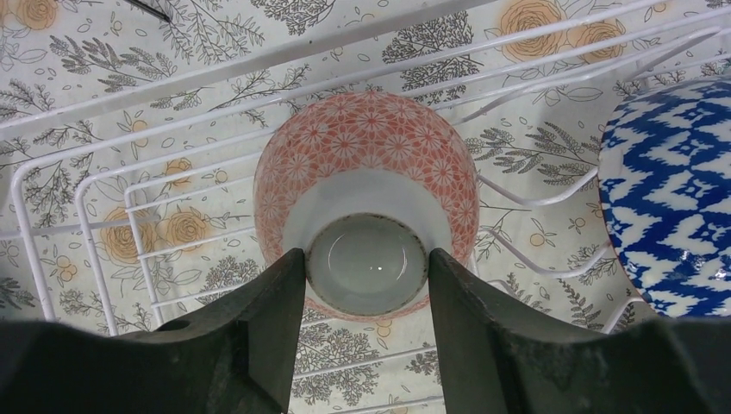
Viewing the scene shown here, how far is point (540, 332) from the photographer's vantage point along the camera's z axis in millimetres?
68

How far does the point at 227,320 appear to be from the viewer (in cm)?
7.8

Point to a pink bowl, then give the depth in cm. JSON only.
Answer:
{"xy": [366, 147], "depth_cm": 14.5}

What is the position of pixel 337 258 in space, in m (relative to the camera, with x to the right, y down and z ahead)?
(-0.012, 0.018, 0.144)

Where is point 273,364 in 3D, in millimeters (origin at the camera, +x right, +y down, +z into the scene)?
(-25, 41, 98)

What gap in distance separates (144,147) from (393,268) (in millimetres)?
197

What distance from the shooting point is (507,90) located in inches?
8.89

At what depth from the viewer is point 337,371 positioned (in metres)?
0.24

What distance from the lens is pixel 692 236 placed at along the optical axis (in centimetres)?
12.8

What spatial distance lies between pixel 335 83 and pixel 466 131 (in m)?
0.09

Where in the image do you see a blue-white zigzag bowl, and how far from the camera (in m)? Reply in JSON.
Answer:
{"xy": [672, 198], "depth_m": 0.131}

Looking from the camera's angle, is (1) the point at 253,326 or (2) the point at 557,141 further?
(2) the point at 557,141

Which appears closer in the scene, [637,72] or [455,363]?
[455,363]

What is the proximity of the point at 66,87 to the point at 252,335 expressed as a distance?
264 mm

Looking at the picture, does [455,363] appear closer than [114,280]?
Yes

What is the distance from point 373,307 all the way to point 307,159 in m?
0.07

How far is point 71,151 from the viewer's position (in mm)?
246

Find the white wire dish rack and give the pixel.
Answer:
[28, 231]

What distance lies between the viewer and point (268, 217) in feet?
0.52

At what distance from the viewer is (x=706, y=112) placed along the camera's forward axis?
133 millimetres
